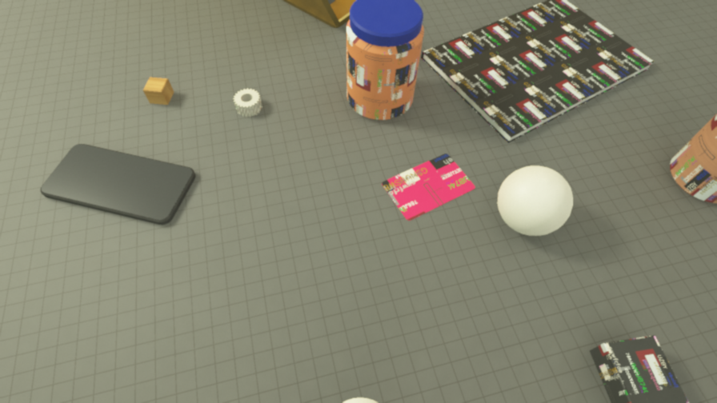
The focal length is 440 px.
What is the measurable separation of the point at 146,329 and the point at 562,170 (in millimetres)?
443

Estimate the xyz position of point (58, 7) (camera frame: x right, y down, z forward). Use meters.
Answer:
(-0.426, -0.276, 0.618)

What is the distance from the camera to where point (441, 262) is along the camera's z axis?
16.37 inches

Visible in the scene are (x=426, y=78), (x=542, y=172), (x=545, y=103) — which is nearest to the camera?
(x=542, y=172)

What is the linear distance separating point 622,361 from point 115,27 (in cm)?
70.1

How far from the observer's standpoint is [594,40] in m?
0.582

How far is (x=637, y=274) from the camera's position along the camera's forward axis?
413 millimetres

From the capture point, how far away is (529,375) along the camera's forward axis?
36.2 cm

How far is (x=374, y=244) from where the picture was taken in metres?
0.425

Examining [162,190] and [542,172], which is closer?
[542,172]

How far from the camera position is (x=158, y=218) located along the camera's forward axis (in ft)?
1.401

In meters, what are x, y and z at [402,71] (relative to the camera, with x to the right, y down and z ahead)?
(0.046, -0.135, 0.451)

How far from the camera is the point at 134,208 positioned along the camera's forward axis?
0.433 m

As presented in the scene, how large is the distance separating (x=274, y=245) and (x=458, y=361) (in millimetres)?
198

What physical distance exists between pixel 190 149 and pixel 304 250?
0.598 feet

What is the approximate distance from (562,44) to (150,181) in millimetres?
536

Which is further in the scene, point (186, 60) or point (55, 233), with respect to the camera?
point (186, 60)

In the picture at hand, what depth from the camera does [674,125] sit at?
0.516 m

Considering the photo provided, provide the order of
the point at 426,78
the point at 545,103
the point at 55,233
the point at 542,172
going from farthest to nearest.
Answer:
the point at 426,78
the point at 545,103
the point at 55,233
the point at 542,172

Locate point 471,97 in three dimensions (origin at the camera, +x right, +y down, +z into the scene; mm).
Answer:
(135, -124, 520)

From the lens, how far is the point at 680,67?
572 mm

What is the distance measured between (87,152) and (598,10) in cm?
70.2

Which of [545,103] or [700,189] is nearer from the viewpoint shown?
[700,189]
